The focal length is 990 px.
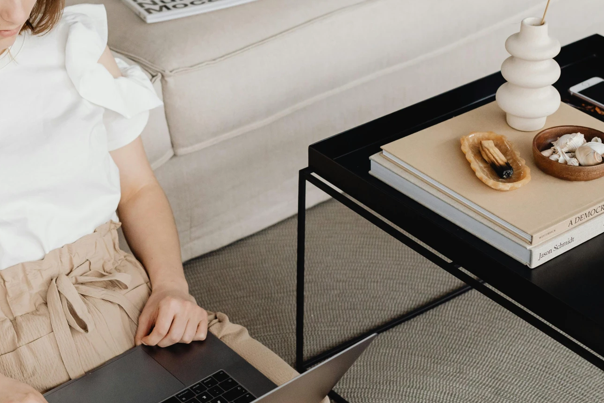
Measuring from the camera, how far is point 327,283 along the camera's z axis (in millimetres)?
1891

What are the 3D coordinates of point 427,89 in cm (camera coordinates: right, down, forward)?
(26, -24, 209)

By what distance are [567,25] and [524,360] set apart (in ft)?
3.02

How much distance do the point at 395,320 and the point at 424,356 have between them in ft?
0.33

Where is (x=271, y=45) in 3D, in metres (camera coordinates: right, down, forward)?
(-0.05, -0.28, 1.76)

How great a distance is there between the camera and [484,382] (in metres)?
1.68

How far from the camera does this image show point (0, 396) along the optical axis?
115 centimetres

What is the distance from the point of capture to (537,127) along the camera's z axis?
140cm

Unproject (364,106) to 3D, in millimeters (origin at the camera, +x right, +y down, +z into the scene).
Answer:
(124, -191, 1991)

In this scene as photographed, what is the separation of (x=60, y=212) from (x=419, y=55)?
96 cm

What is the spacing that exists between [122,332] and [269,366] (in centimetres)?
20

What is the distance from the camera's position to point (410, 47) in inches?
77.3

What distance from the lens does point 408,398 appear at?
5.38 ft

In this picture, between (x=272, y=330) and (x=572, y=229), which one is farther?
(x=272, y=330)

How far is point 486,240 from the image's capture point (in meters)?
1.25

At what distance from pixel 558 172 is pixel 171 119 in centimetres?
69

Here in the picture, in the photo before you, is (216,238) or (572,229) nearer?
(572,229)

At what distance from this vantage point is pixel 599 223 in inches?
49.3

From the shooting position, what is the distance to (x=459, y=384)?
5.48 ft

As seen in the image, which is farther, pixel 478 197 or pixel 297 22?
pixel 297 22

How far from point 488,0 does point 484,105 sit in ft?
2.01
